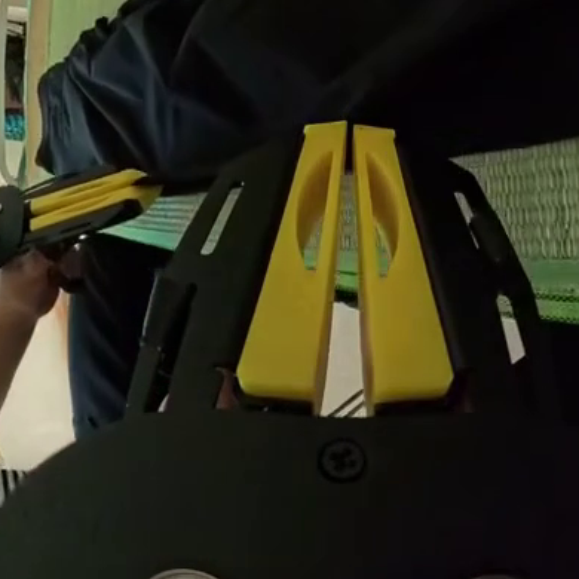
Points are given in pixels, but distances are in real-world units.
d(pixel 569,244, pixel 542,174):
3 centimetres.
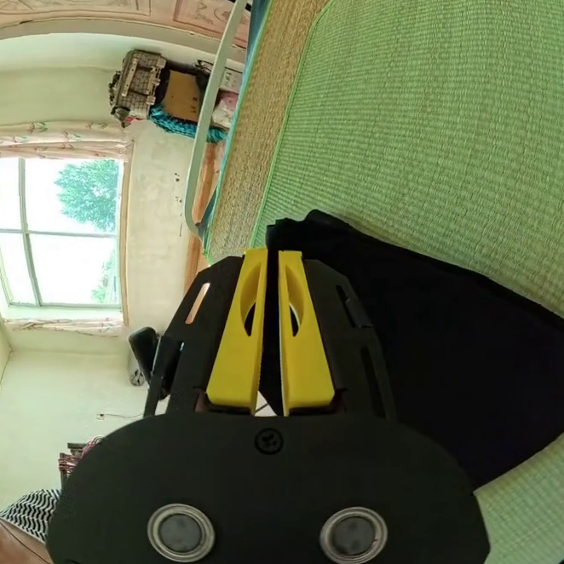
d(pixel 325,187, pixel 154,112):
203 centimetres.
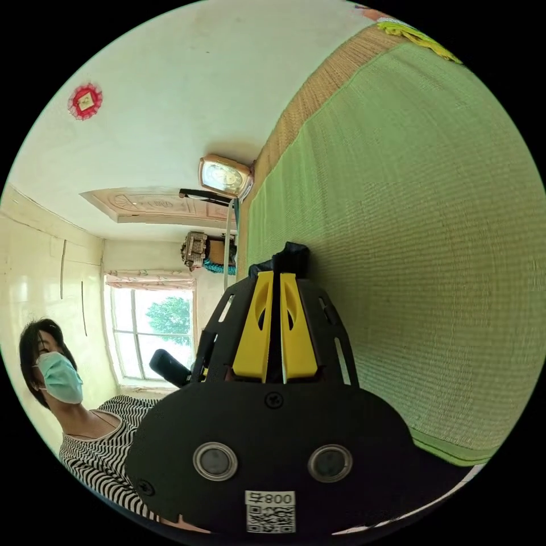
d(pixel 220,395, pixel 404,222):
25 centimetres.
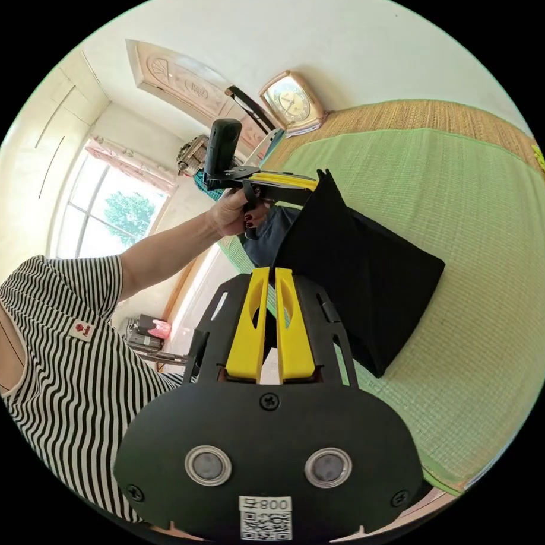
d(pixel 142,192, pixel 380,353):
366 centimetres.
